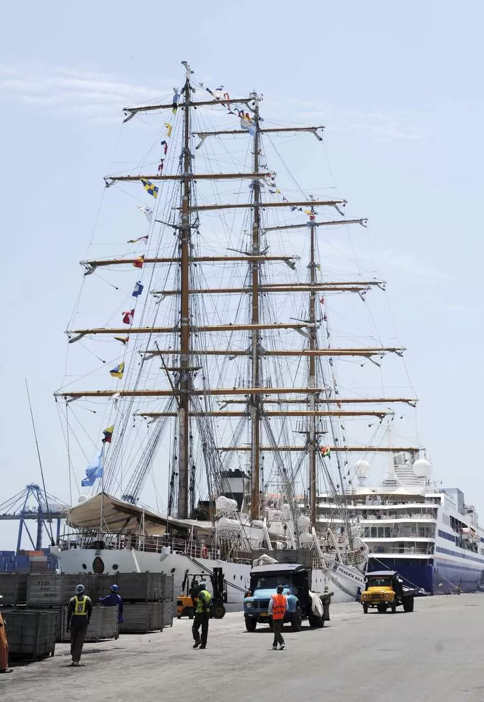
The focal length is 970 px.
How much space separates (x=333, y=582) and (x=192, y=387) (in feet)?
53.7

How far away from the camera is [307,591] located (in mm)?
28156

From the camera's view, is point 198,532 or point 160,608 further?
point 198,532

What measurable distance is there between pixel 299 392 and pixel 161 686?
53.7m

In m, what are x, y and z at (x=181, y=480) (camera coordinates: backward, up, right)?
(-47.59, -6.32, -2.95)

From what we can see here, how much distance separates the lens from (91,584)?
1030 inches

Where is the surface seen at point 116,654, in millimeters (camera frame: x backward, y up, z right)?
(-19828, -6203, -2554)

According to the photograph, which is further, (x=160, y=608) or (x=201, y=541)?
(x=201, y=541)

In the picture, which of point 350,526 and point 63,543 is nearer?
point 63,543

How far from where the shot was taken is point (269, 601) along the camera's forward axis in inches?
1058

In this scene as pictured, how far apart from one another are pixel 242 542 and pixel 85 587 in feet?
77.8

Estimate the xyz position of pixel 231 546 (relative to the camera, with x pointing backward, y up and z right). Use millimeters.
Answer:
(-46375, -9325, -512)

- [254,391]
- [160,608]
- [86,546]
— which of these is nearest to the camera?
[160,608]

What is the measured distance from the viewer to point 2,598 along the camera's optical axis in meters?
25.6

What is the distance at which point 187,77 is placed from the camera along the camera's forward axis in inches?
2073

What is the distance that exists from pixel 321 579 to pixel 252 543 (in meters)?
4.03

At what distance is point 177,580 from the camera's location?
127 feet

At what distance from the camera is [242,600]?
44.5 metres

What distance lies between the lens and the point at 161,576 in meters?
26.8

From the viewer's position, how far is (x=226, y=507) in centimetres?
4691

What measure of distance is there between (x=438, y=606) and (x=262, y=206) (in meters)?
29.2

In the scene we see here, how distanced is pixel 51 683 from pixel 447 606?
36.6 meters

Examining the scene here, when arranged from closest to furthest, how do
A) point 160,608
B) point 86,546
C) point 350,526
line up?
point 160,608 < point 86,546 < point 350,526
